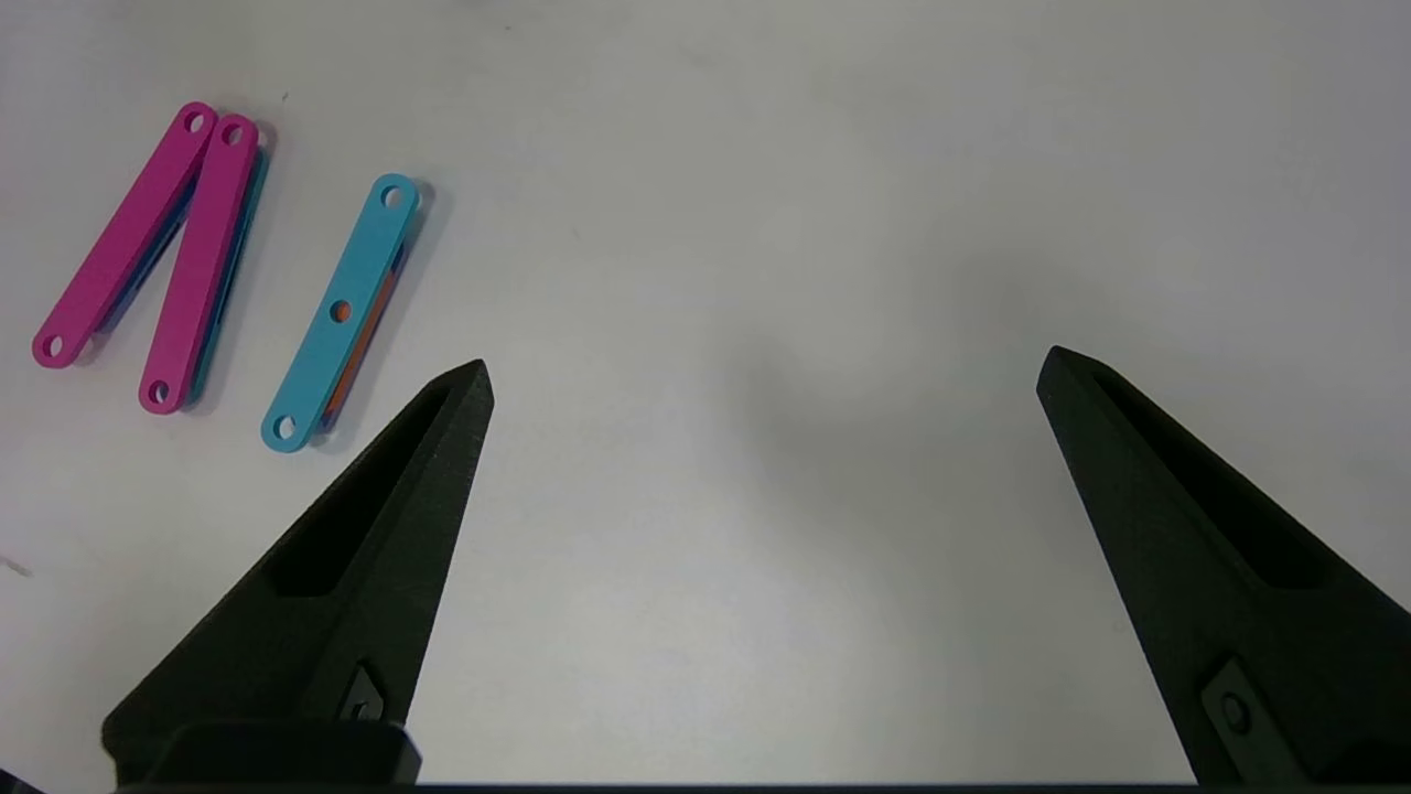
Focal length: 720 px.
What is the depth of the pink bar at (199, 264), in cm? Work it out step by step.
Actual size ≈ 12.9 cm
Opposite edges: (158, 414), (241, 115)
Size in the image = √((241 − 158)² + (414 − 115)²) = 310 px
Depth = focal length × actual size / size in the image = 720 × 12.9 / 310 = 30.0 cm
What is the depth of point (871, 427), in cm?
25.7
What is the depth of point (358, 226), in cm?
28.4
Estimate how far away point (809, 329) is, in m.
0.265
